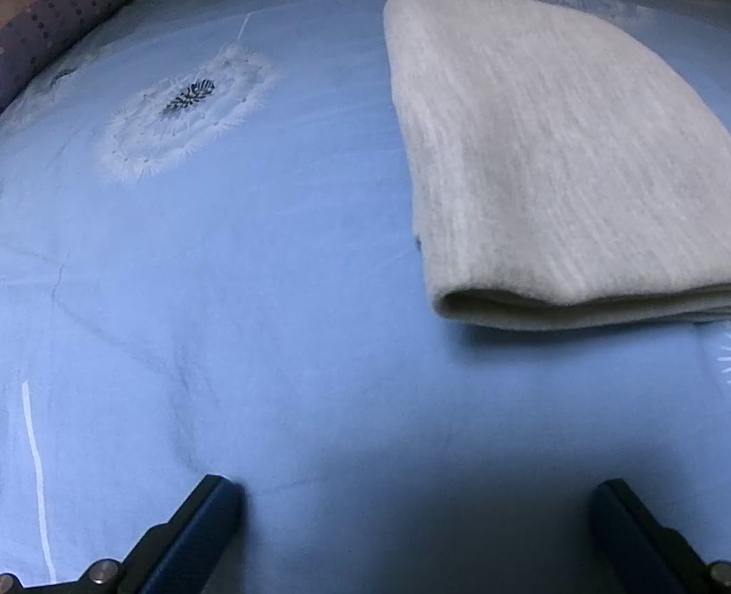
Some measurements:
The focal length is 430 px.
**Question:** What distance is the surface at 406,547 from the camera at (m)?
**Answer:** about 0.089 meters

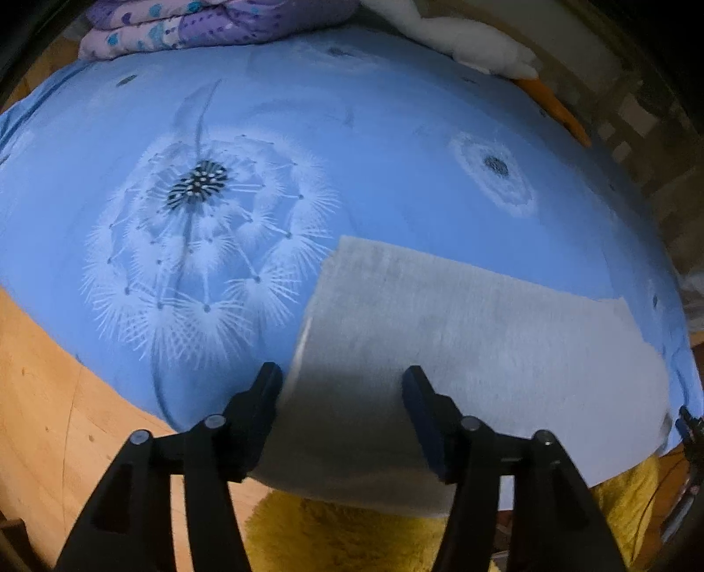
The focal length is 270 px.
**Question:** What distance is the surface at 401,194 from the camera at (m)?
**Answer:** about 0.193 meters

